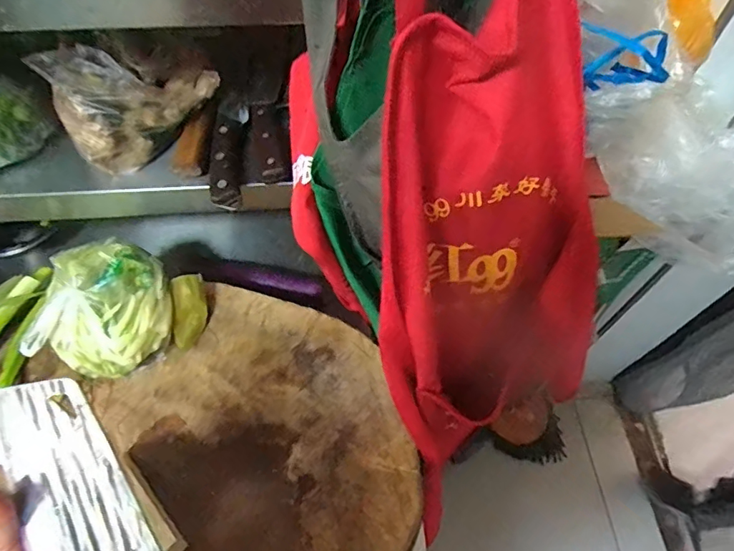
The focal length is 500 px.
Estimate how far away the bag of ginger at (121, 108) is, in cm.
54.9
